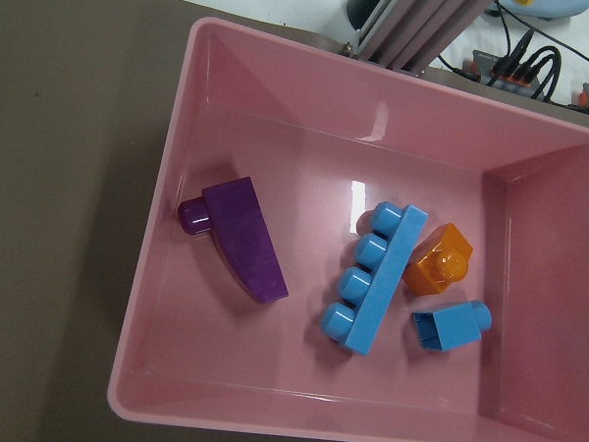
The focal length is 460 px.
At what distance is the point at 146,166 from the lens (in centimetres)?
36.0

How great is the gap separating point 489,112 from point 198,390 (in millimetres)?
293

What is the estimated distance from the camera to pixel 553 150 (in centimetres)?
38.1

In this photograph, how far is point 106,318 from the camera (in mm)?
332

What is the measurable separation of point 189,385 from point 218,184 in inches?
6.06

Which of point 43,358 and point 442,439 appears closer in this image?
point 442,439

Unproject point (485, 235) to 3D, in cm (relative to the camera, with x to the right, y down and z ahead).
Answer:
(17.7, 1.3, 42.3)

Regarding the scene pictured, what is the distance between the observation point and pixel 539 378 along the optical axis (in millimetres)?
361

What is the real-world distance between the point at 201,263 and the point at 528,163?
0.30 meters

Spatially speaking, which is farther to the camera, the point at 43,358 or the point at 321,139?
the point at 321,139

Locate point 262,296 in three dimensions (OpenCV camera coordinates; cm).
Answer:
(-2.3, 5.4, 33.1)

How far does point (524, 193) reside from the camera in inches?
16.40

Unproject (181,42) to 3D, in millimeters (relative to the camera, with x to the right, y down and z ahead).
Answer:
(-97, -152, 389)

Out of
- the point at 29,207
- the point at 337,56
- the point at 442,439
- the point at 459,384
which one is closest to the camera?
the point at 442,439

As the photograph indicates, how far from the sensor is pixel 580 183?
36.1 cm

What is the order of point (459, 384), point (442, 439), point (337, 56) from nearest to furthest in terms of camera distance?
point (442, 439)
point (337, 56)
point (459, 384)

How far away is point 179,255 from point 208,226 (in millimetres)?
37

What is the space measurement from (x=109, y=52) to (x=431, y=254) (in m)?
0.31

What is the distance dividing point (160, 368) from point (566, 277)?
318 mm

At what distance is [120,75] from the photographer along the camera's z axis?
1.213 ft

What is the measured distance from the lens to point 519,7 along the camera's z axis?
1.986 ft

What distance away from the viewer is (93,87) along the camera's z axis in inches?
14.27

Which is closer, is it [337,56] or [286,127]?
[337,56]
